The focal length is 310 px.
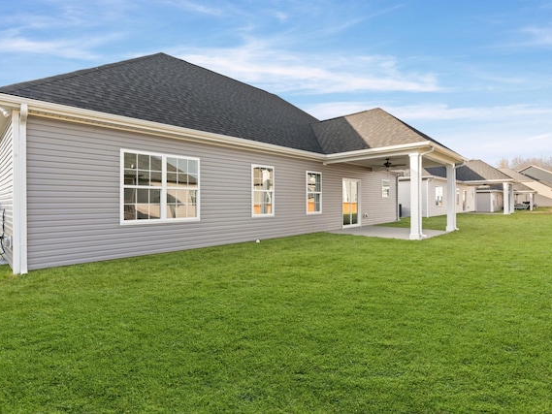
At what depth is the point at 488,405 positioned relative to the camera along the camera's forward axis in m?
1.93

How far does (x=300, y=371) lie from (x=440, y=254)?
20.0ft

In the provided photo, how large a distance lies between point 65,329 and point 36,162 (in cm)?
397

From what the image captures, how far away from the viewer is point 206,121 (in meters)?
8.50

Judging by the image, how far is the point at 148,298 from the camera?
406 cm

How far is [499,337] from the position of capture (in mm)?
2901

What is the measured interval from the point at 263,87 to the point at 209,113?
20.9 ft

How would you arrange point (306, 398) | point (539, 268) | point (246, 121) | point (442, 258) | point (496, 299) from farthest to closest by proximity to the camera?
point (246, 121) → point (442, 258) → point (539, 268) → point (496, 299) → point (306, 398)

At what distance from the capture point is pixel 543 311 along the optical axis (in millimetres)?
3552

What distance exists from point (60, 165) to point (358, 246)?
712 centimetres

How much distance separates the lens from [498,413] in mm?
1863

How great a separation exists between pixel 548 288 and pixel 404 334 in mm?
3017

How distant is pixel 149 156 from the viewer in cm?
714

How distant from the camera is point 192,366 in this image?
2.38 metres

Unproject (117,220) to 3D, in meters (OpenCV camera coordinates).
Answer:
(-3.48, 0.30, 6.65)

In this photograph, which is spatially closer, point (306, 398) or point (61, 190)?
point (306, 398)

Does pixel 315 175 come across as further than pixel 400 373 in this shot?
Yes

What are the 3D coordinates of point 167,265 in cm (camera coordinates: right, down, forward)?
(-218, 116, 608)

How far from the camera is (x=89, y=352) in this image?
103 inches

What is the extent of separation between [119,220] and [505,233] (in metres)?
12.6

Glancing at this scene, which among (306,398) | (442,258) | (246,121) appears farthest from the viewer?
(246,121)

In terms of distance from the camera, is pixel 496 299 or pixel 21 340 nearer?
pixel 21 340

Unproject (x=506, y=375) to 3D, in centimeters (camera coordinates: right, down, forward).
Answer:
(167, 122, 227)
